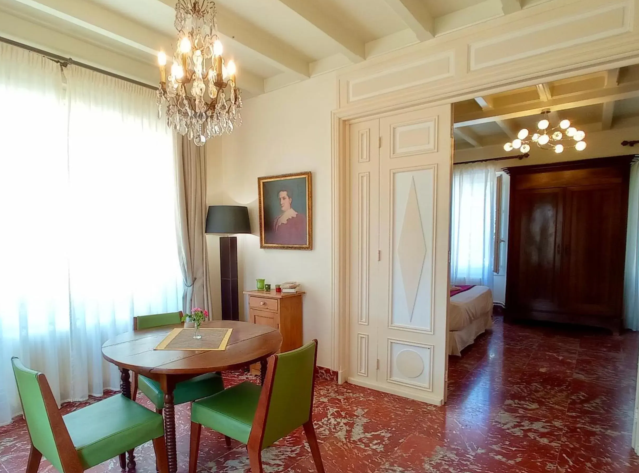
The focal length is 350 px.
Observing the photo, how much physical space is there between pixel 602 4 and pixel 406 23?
1187mm

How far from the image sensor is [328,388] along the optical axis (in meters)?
3.21

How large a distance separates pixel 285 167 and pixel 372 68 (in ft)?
4.13

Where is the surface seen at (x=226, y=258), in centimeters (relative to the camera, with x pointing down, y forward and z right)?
(24, 386, -102)

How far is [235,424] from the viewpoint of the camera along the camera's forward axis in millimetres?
1779

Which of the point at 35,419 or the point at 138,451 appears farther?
the point at 138,451

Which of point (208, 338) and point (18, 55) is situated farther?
point (18, 55)

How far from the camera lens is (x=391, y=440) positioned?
7.77 ft

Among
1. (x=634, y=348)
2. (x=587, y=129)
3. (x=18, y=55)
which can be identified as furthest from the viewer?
(x=587, y=129)

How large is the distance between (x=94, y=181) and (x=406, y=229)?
272cm

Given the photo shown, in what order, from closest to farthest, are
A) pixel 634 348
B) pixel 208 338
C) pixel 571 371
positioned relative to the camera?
pixel 208 338
pixel 571 371
pixel 634 348

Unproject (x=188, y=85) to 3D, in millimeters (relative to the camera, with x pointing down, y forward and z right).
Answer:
(-1409, 3294, -1222)

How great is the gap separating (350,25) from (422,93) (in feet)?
2.60

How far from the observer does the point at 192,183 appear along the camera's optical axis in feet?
12.1

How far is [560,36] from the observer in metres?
2.24

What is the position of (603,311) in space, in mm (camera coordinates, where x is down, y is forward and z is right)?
(1003, 4600, 3805)

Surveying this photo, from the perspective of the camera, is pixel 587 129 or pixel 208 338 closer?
pixel 208 338

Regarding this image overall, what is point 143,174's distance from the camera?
11.1ft

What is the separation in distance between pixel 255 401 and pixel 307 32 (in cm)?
274

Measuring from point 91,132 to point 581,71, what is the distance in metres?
3.75

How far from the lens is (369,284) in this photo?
3221 mm

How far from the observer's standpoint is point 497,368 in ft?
11.8

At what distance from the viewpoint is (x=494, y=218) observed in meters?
5.81
